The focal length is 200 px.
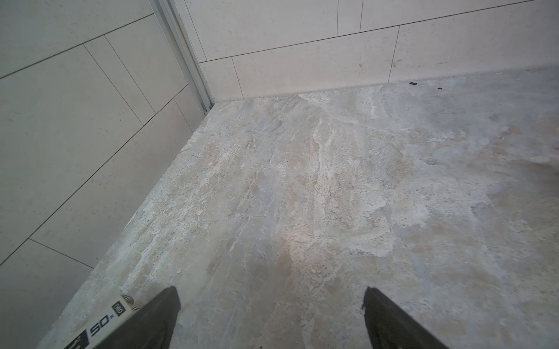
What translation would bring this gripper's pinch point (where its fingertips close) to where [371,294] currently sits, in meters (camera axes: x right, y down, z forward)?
(0.044, -0.006, -0.010)

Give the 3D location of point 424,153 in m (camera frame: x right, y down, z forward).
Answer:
(0.179, -0.034, 0.228)

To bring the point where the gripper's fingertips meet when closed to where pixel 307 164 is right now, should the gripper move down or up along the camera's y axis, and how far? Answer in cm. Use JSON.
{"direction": "up", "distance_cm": 7.5}

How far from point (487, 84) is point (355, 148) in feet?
0.721

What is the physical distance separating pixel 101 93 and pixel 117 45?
0.260ft

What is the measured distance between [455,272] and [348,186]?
0.355 feet

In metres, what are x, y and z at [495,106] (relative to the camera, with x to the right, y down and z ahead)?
(0.287, -0.093, 0.250)

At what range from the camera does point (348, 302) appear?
6.05 inches

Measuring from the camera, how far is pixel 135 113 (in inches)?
12.78

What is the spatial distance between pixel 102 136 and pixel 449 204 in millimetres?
430

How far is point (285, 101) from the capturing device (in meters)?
0.382

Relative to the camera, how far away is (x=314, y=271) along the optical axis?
17.3 cm

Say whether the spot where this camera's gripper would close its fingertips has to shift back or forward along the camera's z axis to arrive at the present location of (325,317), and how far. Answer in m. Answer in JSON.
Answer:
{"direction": "forward", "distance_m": 0.056}

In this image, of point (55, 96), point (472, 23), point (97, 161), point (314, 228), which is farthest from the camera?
point (472, 23)

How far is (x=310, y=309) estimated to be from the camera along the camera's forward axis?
0.156m

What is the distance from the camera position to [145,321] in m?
0.074

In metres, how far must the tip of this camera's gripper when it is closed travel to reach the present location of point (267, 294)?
0.085

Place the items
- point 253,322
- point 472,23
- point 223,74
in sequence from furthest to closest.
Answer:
1. point 223,74
2. point 472,23
3. point 253,322

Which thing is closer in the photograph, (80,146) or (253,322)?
(253,322)

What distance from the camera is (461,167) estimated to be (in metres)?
0.206

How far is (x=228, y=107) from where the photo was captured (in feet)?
1.396

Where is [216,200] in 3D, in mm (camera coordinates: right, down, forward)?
(-70, 20, 253)

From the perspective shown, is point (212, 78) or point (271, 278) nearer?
point (271, 278)

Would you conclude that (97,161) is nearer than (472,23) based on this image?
Yes

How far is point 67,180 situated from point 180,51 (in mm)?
301

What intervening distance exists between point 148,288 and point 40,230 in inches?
5.89

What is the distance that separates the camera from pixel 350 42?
1.127 ft
